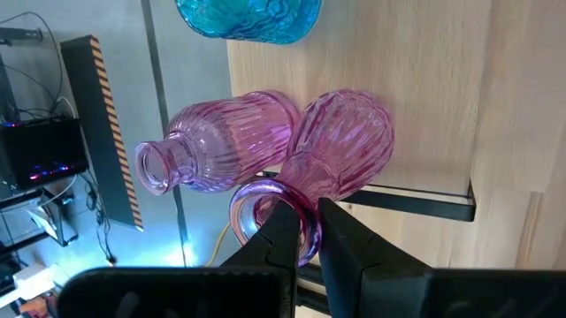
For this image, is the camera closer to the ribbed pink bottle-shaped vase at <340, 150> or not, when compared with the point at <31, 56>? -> yes
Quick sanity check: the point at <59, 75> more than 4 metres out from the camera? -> no
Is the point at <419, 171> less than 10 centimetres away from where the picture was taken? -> no
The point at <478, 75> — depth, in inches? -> About 6.9 inches.
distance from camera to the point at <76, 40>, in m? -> Roughly 2.005 metres from the viewpoint.
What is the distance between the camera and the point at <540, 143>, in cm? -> That's 28.3 centimetres.
